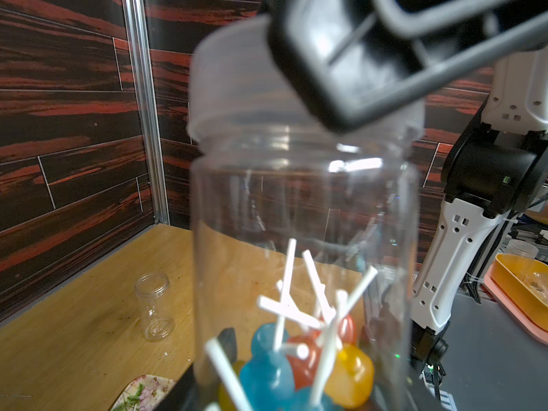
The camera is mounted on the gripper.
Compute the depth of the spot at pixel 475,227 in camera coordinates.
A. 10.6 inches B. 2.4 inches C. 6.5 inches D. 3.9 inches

A

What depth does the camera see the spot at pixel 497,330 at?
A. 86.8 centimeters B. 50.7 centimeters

B

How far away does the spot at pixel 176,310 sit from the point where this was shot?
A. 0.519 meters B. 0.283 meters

A

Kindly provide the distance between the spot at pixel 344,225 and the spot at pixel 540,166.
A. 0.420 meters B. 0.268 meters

B

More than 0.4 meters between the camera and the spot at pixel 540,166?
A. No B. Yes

A

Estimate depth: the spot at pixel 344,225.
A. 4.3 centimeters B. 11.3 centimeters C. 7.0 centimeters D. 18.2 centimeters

B

